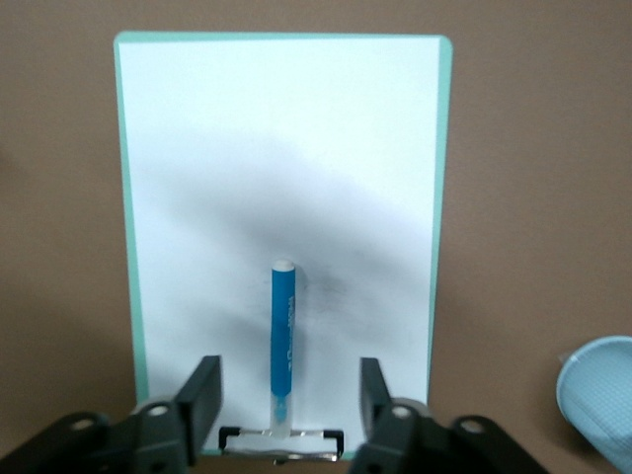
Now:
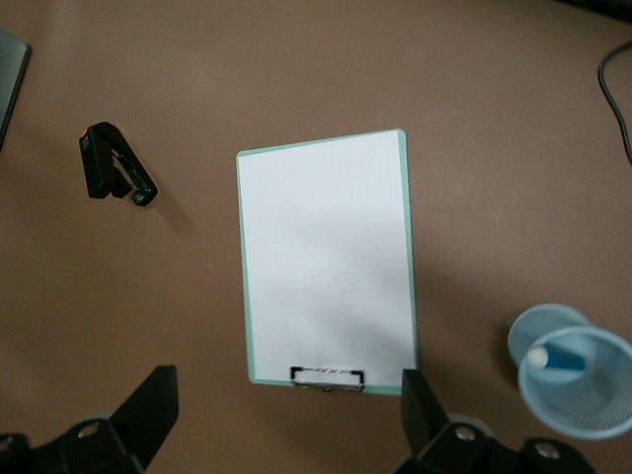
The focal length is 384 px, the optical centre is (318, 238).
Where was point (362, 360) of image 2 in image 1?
[343, 416]
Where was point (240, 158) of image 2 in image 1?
[123, 46]
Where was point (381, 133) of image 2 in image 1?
[410, 39]
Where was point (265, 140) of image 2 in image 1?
[177, 16]
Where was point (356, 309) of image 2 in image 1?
[339, 338]
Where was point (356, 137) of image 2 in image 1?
[364, 38]
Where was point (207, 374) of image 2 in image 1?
hidden
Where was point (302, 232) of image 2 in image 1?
[249, 204]
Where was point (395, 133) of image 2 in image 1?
[435, 43]
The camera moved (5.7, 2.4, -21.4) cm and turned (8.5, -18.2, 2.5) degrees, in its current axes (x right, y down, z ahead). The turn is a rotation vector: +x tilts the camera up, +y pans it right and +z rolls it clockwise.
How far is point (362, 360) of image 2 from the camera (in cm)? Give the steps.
Same point in image 1: (343, 416)
Lens distortion: small
Corrected for the turn = (343, 416) rotated by (-8.5, 18.2, -2.5) degrees = (492, 506)
Parallax in y = 506 - 360 = 146 px
Pixels from centre = 506 - 238 = 268 px
Depth = (focal length * move down - pixels from centre * move ahead) / parallax = (384 * 2.4 - 268 * (-21.4)) / 146 = (921.6 - (-5735.2)) / 146 = 6656.8 / 146 = 45.6 cm
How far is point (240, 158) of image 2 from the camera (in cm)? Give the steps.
Same point in image 1: (123, 46)
Lens distortion: small
Corrected for the turn = (123, 46) rotated by (-8.5, 18.2, -2.5) degrees = (260, 132)
Parallax in y = 132 - 158 = -26 px
Pixels from centre = 132 - 238 = -106 px
Depth = (focal length * move down - pixels from centre * move ahead) / parallax = (384 * 2.4 - (-106) * (-21.4)) / (-26) = (921.6 - 2268.4) / (-26) = -1346.8 / (-26) = 51.8 cm
